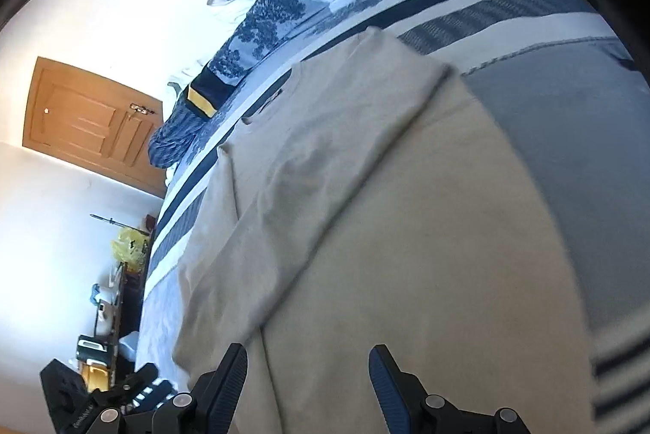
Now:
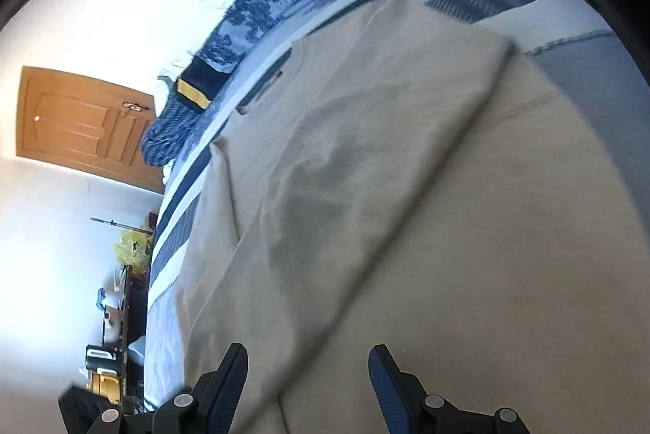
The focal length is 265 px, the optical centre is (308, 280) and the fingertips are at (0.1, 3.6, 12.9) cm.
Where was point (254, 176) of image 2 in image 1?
[254, 172]
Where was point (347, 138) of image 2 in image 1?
[324, 142]
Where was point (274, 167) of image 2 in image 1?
[270, 164]
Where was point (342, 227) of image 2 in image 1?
[314, 201]
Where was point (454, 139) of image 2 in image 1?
[391, 140]
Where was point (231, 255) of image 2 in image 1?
[230, 233]
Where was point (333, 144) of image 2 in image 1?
[314, 146]
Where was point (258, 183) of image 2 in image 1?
[257, 176]
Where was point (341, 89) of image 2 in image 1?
[325, 107]
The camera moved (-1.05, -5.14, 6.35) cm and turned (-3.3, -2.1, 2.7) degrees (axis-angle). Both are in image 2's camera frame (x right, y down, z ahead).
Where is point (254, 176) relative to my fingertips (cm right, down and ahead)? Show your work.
Same point in image 1: (254, 172)
Lens distortion: too large to triangulate
Depth by eye: about 26.2 cm
Right of the camera: about -5.6 cm
Down from the camera: about -11.1 cm
Offset = (right, down, depth) - fingertips = (-5.6, -11.1, 26.2) - (0.1, 3.6, 12.9) = (-5.7, -14.7, 13.3) cm
Between the fingers? no
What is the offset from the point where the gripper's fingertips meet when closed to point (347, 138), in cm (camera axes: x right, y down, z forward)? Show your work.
Same point in image 1: (324, 142)
Lens distortion: too large to triangulate
Depth by eye: about 16.9 cm
Right of the camera: about 2.8 cm
Down from the camera: about -10.2 cm
Offset = (right, down, depth) - fingertips = (2.8, -10.2, 16.9) - (0.1, 3.6, 12.9) = (2.7, -13.8, 4.0) cm
Between the fingers? no
